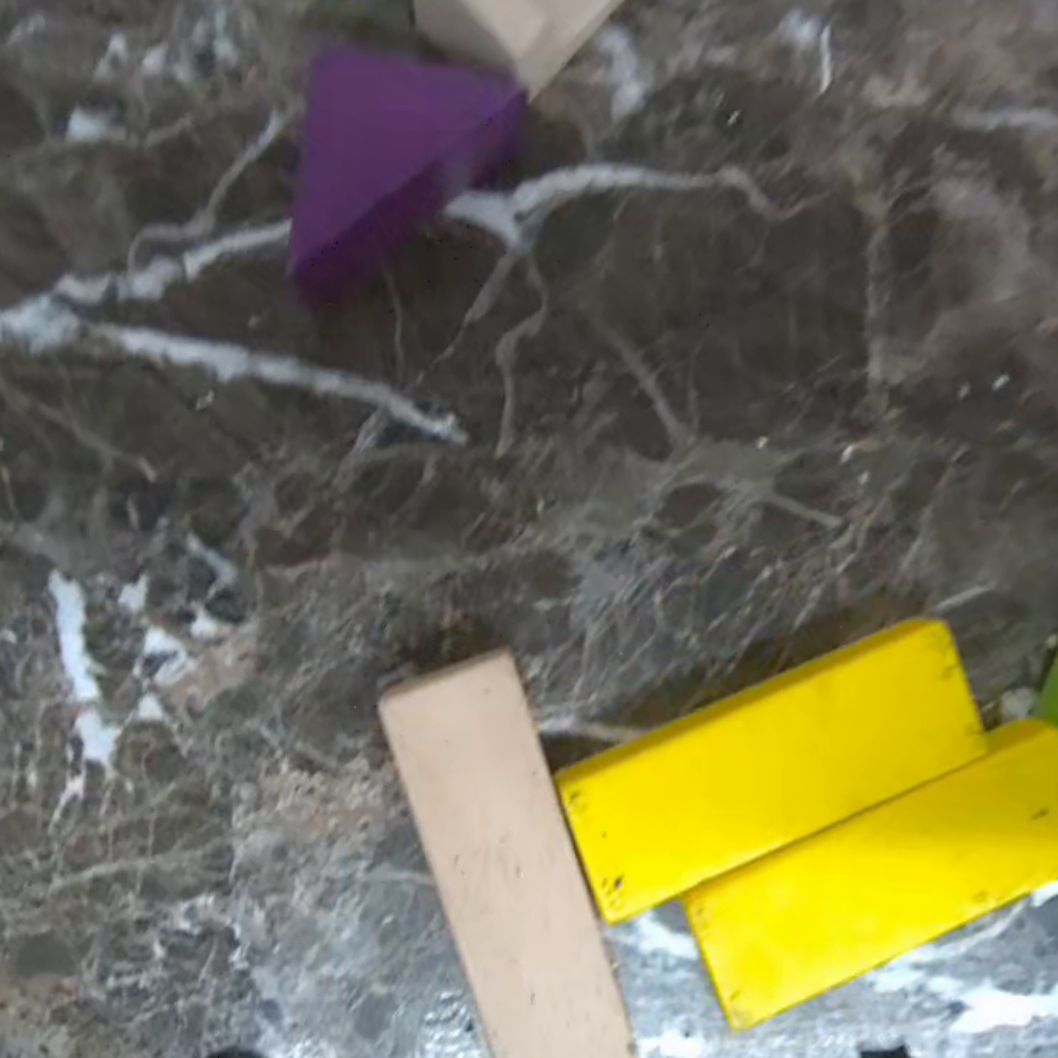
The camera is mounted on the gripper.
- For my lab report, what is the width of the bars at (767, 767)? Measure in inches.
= 1.3
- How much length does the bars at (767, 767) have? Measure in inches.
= 3.5
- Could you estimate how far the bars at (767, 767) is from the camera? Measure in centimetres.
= 20.5
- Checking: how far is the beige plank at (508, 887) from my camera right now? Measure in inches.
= 7.9
